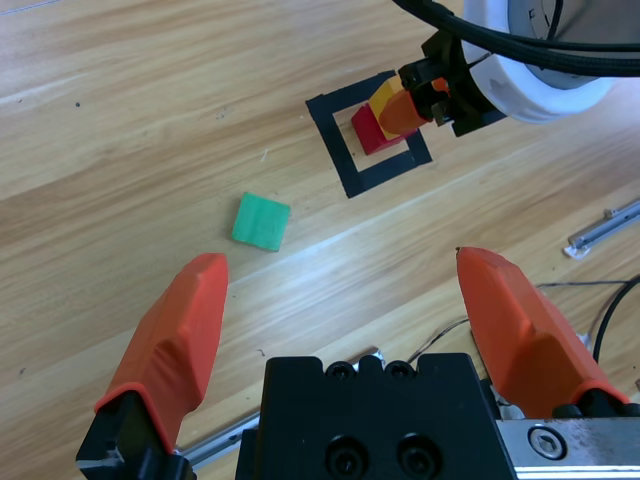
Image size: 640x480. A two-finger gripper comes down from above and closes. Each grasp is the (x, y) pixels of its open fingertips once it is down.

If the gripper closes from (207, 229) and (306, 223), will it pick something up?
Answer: Yes

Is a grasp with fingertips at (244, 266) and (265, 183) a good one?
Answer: Yes

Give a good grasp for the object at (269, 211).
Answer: [[224, 215], [291, 235]]

